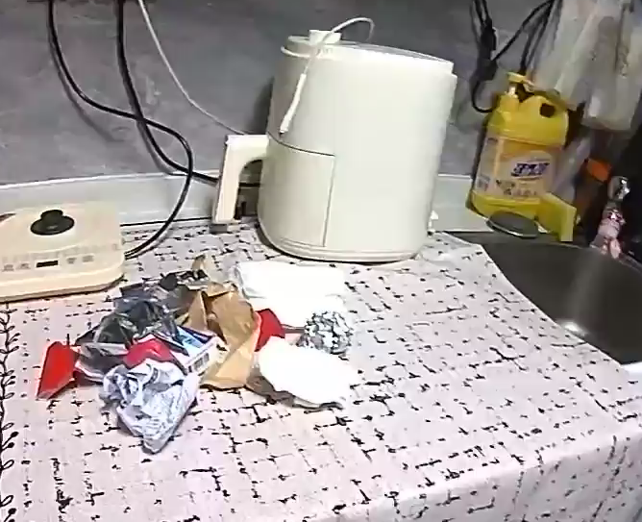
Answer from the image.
Next, the distance between the surface at (563, 280) and the surface at (159, 176).
1) 657mm
2) 1423mm
Answer:
1)
So how far away from us is the surface at (354, 302) in this picture?
1) 425mm
2) 286mm
3) 633mm
4) 941mm
Answer:
3)
What's the depth to the surface at (561, 453)?
1) 881mm
2) 432mm
Answer:
2)
please estimate depth for the surface at (563, 280)
1) 1447mm
2) 926mm
Answer:
2)
